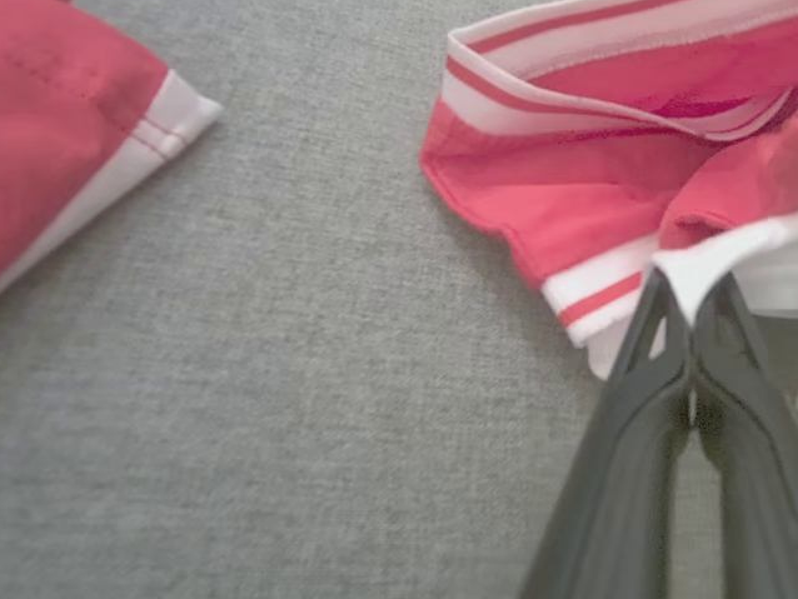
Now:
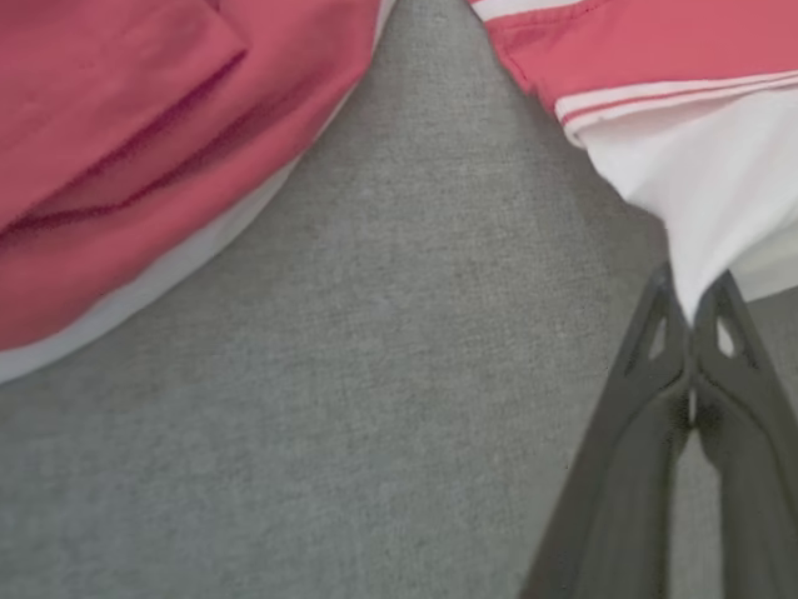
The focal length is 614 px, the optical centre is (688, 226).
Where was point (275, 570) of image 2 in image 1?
out of view
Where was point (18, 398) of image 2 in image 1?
out of view
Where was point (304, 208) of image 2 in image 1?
out of view
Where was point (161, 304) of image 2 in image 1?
out of view
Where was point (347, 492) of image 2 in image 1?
out of view
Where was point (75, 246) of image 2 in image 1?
out of view
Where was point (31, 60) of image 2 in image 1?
out of view
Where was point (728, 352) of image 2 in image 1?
on the gripper
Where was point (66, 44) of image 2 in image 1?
out of view
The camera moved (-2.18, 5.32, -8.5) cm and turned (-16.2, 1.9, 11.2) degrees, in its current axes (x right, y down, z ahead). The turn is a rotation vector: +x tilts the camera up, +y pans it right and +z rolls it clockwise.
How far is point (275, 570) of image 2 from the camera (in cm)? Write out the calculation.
In image 1: out of view, so can't triangulate
Estimated depth ≈ 13.6 cm
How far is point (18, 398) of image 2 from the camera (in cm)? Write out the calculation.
In image 1: out of view, so can't triangulate
Estimated depth ≈ 12.7 cm
